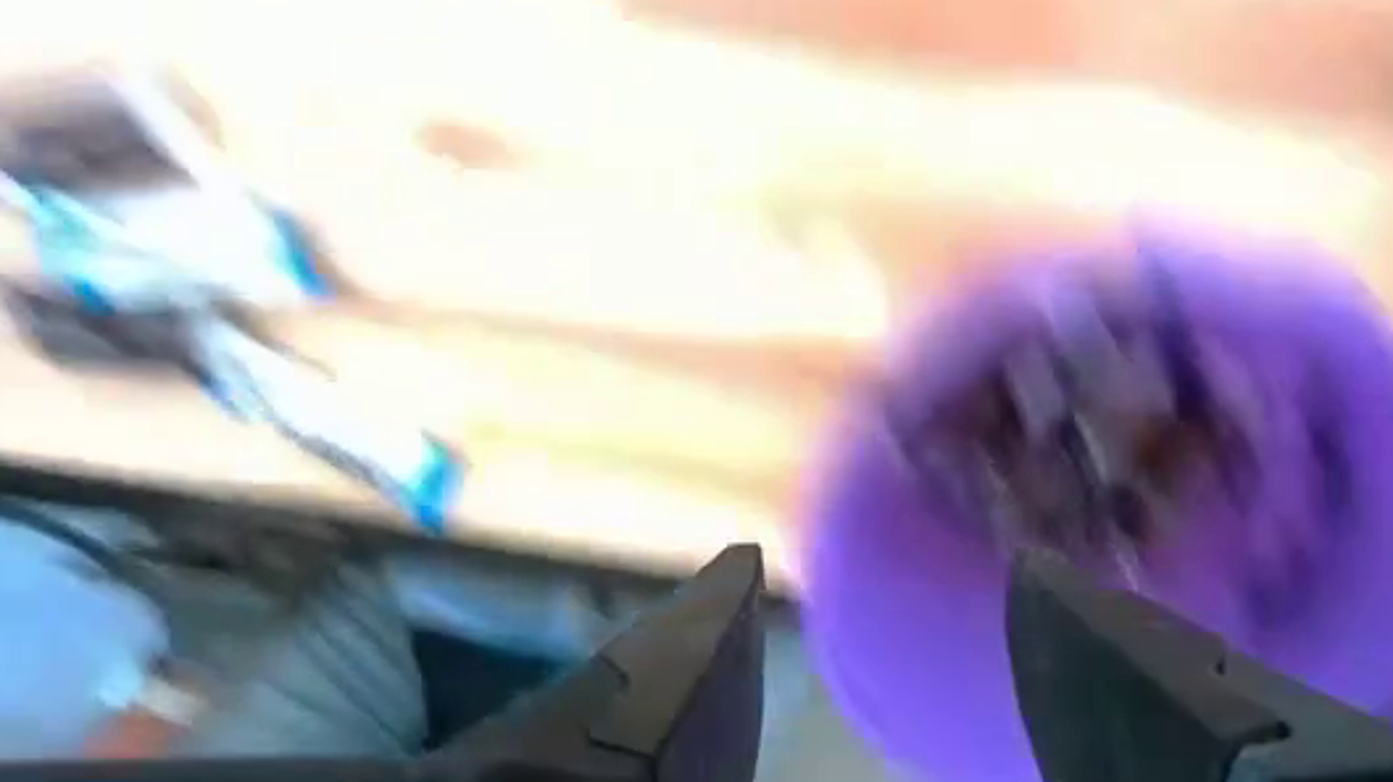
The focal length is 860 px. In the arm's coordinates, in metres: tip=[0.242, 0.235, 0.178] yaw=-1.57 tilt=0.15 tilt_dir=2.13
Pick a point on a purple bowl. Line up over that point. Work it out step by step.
Purple bowl: pixel (901, 612)
Where the gripper would land: (923, 244)
Error right in the image ≈ 0.001 m
Error up in the image ≈ -0.093 m
Image right, in the arm's axes = (cos(yaw), sin(yaw)) = (cos(-1.57), sin(-1.57)) = (0.001, -1.000)
Image up, in the arm's axes = (-sin(yaw), cos(yaw)) = (1.000, 0.001)
Move = error right * image right + error up * image up = 0.001 * (0.001, -1.000) + (-0.093) * (1.000, 0.001) = (-0.093, -0.001) m
New position = tip + move = (0.242, 0.235) + (-0.093, -0.001) = (0.149, 0.234) m
Distance to move = sqrt((-0.093)^2 + (-0.001)^2) = 0.093 m
Already lined up (within 0.02 m)? 0.093 >= 0.02, so no
